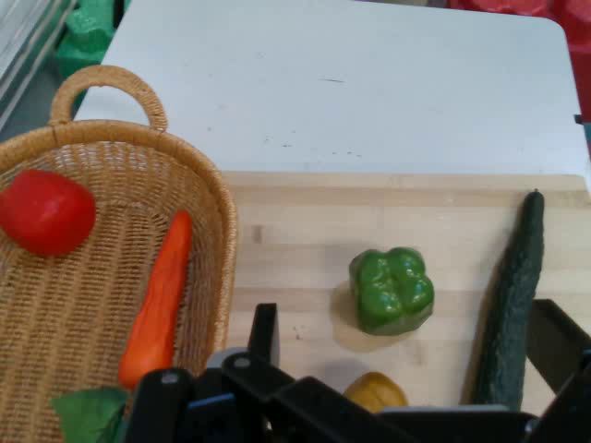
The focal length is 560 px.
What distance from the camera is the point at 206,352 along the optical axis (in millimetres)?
433

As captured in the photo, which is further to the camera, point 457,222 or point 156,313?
point 457,222

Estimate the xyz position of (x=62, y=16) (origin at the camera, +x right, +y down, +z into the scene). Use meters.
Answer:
(-0.358, -0.314, 0.864)

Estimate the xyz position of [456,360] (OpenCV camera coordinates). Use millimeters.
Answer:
(138, 120, 483)

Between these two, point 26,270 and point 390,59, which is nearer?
point 26,270

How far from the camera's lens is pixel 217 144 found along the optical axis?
644mm

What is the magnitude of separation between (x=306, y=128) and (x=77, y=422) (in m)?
0.397

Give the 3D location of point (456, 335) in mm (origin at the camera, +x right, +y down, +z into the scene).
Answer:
(142, 101, 496)

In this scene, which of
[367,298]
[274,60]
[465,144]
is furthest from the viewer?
[274,60]

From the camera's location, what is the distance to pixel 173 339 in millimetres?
456

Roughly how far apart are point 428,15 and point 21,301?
0.635 metres

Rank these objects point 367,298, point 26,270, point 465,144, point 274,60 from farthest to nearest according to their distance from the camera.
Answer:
point 274,60 → point 465,144 → point 26,270 → point 367,298

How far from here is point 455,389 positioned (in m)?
0.469

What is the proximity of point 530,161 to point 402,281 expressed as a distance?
0.292 meters

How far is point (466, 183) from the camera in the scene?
1.943 ft

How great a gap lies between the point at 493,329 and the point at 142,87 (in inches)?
14.66

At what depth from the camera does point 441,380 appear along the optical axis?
18.63 inches

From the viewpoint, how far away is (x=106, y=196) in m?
0.555

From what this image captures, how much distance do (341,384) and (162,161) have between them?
0.870 feet

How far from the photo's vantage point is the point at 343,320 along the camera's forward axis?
0.503 meters

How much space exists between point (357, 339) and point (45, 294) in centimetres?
28.1

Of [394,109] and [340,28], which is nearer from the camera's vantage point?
[394,109]

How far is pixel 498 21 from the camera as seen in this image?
789 mm
